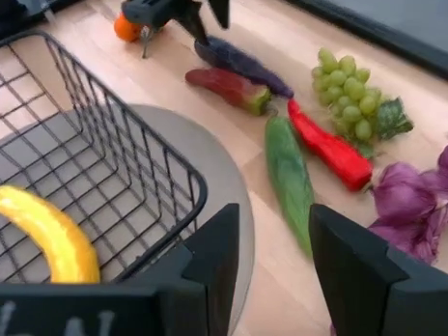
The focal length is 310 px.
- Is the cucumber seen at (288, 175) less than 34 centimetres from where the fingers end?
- yep
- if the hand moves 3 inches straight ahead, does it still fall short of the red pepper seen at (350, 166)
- yep
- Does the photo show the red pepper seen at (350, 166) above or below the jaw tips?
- The red pepper seen at (350, 166) appears above the jaw tips in the photo.
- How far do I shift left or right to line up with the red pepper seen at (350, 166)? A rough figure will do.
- Roughly 4 inches right.
